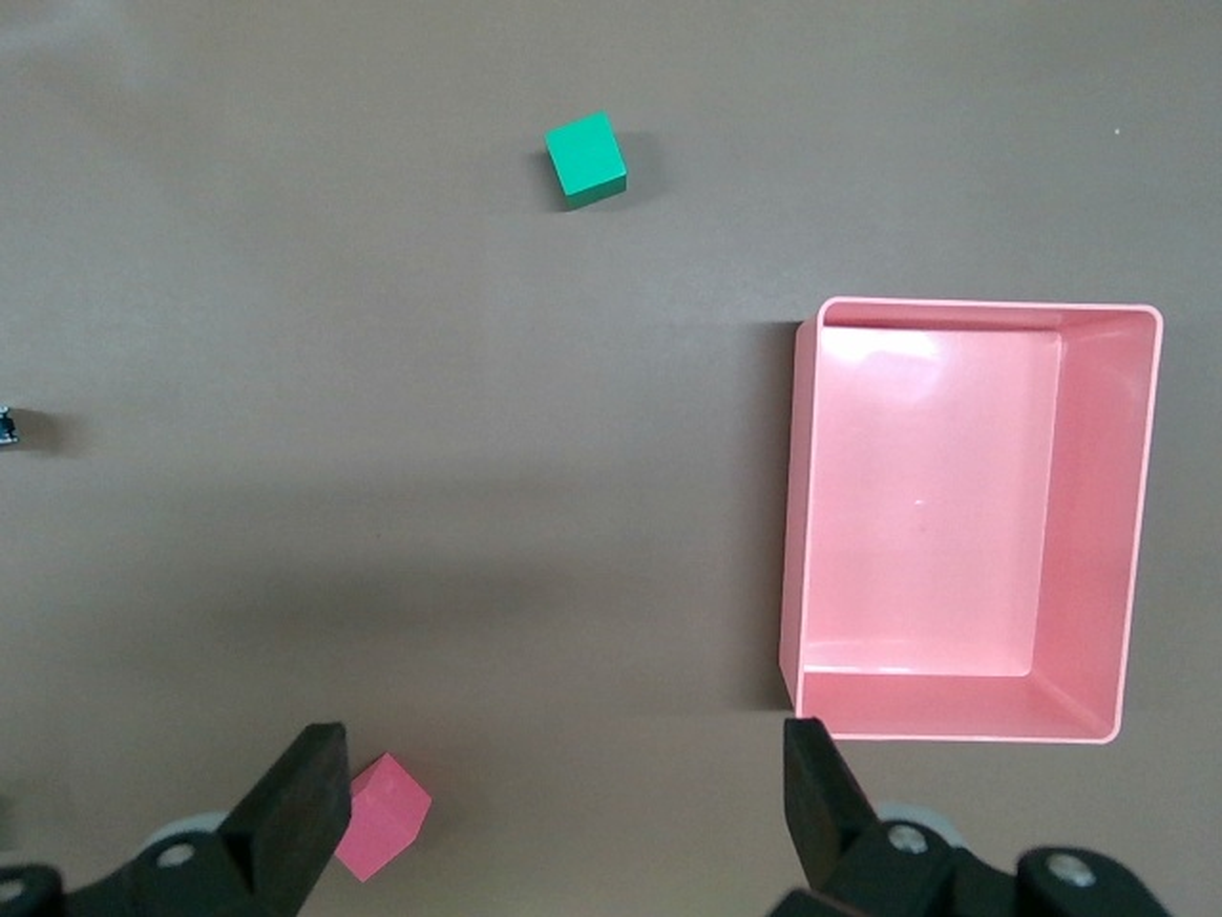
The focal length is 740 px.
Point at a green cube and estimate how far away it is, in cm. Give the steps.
Pixel: (583, 148)
Edge pixels: (574, 122), (601, 198)
Apparent size = sqrt((601 - 574)**2 + (198 - 122)**2) = 81 px
True size ~ 5.7 cm
Depth = focal length * true size / apparent size = 740 * 5.7 / 81 = 52.1 cm
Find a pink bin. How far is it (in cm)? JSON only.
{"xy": [969, 449], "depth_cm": 61.2}
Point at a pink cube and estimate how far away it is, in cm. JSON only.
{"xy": [392, 803], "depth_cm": 59.8}
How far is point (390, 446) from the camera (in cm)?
61.7
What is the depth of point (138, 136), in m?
0.588
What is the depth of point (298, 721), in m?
0.646
